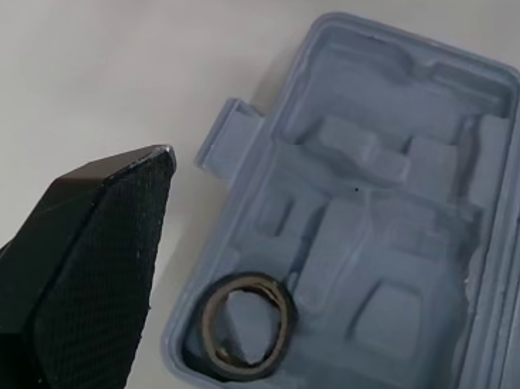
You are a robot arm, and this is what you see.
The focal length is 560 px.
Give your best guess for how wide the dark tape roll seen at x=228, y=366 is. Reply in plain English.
4.1 cm

